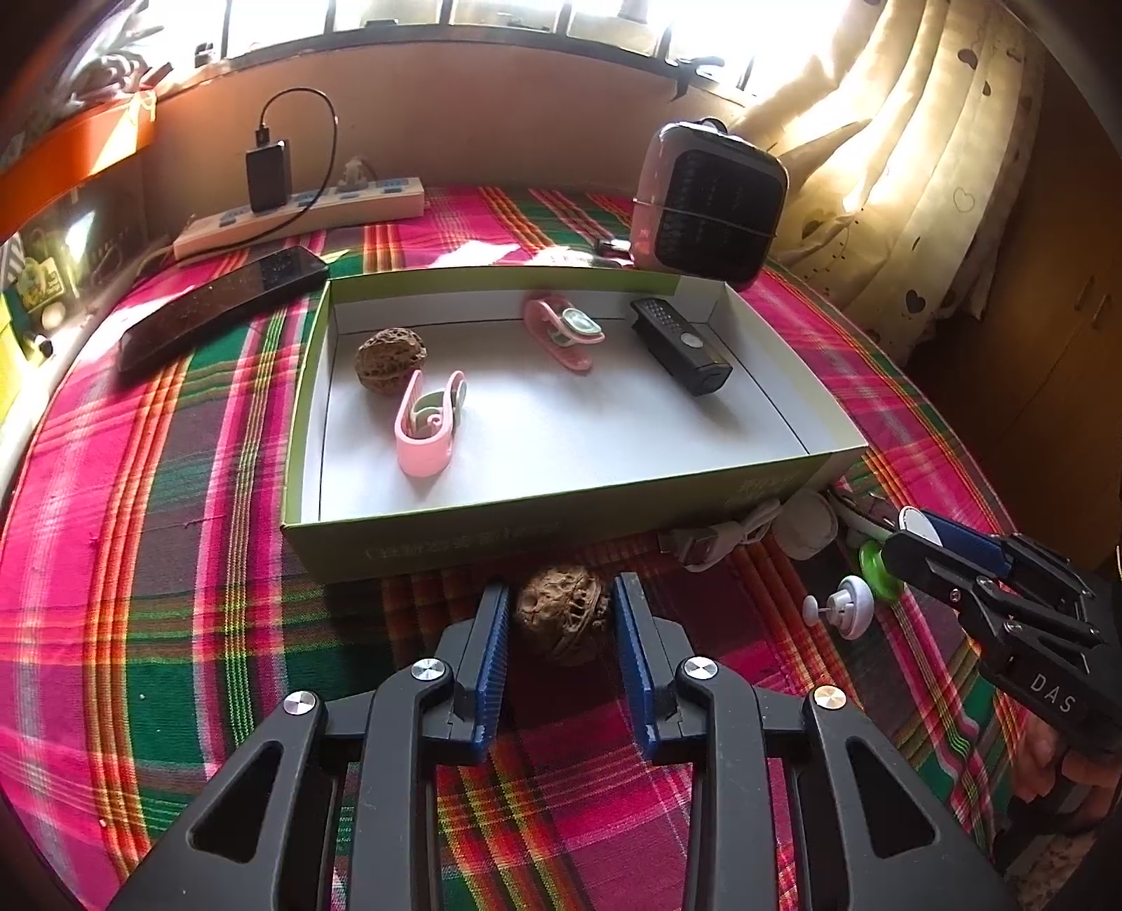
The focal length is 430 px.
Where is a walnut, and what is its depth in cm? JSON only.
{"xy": [562, 605], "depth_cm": 10.6}
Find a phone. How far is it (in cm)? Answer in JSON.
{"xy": [231, 289], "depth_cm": 20.5}
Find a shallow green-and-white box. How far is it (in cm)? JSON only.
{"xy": [559, 457], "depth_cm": 17.5}
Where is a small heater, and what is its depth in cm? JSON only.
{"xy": [710, 197], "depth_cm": 25.2}
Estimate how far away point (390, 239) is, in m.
0.292
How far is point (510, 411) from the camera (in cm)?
18.6
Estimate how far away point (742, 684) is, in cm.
7.1
